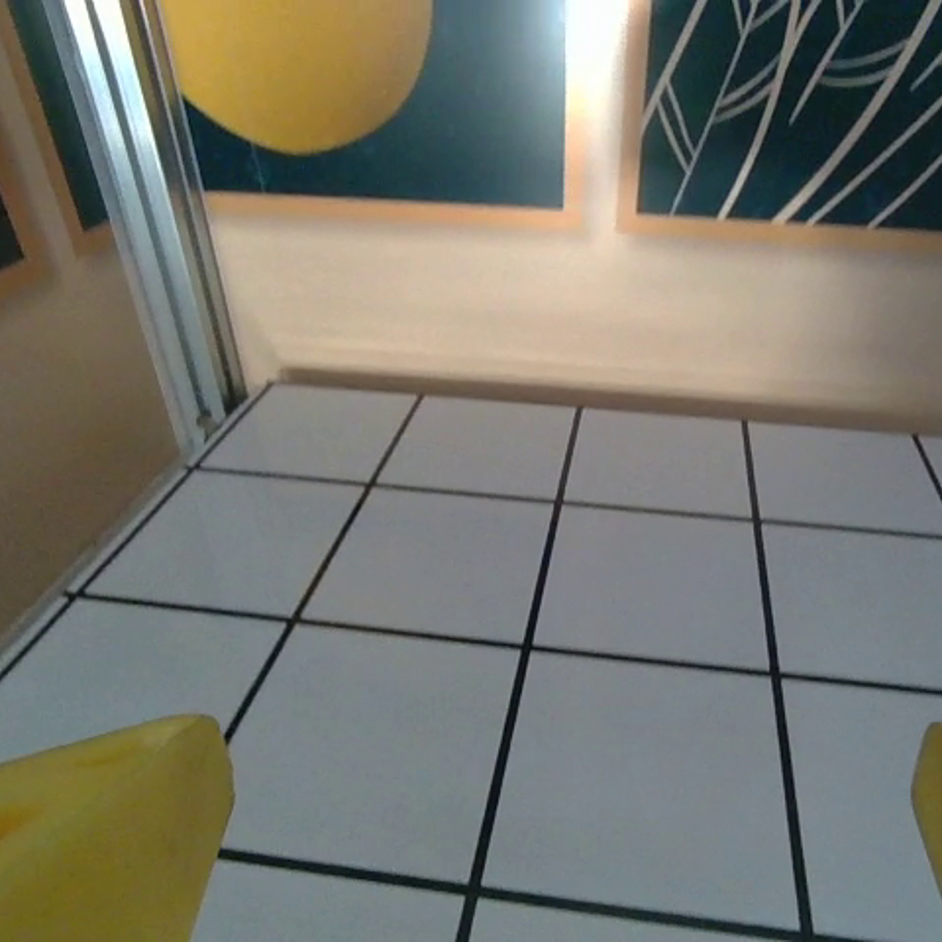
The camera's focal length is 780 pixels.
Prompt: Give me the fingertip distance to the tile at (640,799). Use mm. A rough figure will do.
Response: From the end effector fingertips to the tile at (640,799) it is 186mm.

